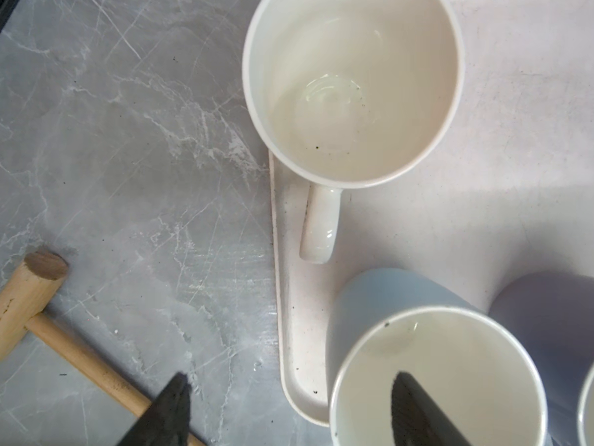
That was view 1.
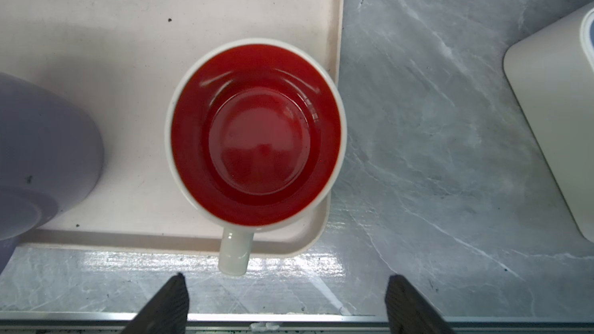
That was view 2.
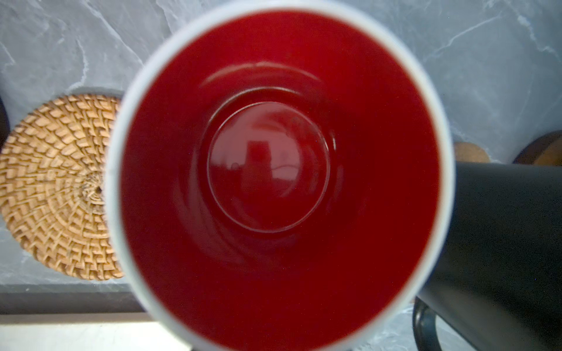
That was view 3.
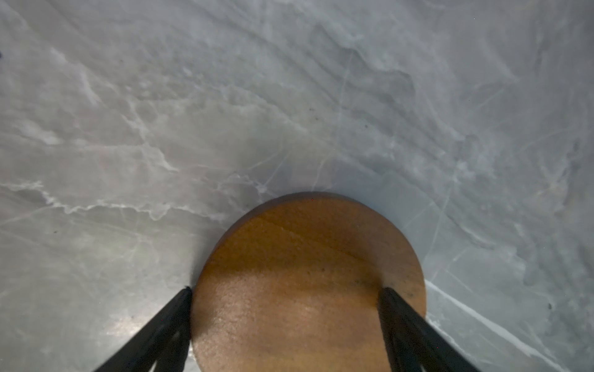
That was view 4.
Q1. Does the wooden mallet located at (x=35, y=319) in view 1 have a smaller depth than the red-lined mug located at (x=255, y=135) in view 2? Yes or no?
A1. no

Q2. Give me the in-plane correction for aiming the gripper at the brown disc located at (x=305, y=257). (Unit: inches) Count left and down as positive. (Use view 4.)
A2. -0.3, -0.8

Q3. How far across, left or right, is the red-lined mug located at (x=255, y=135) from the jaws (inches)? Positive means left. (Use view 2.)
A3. 0.8

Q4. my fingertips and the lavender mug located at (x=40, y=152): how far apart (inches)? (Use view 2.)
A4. 5.2

